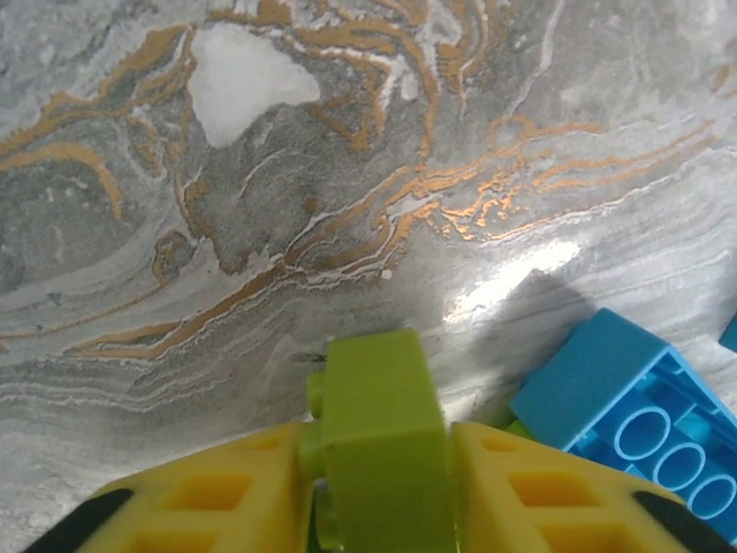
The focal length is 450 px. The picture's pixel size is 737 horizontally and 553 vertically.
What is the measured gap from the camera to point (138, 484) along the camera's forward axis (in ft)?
0.212

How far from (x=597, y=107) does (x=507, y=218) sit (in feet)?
0.093

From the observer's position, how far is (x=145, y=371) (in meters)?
0.090

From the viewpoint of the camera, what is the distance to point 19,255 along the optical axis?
0.079 meters

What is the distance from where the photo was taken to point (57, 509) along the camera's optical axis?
96 millimetres

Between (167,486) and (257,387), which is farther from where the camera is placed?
(257,387)

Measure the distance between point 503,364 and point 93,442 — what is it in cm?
9.1

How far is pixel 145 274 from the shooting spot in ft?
0.276

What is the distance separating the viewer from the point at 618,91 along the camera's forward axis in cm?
9.1

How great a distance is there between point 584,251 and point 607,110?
3.0 cm

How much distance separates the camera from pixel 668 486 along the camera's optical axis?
100 millimetres

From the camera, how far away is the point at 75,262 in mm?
81

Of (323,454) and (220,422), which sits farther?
(220,422)

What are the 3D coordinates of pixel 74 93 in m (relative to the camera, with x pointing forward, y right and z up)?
(0.073, -0.049, 0.030)

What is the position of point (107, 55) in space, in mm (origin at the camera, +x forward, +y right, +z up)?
(72, -43, 36)

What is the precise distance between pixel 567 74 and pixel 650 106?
0.83 inches

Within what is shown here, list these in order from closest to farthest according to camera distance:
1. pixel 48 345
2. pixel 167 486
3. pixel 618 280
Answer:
1. pixel 167 486
2. pixel 48 345
3. pixel 618 280

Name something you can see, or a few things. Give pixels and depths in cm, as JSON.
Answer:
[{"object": "blue brick", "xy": [616, 403], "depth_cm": 9.2}]
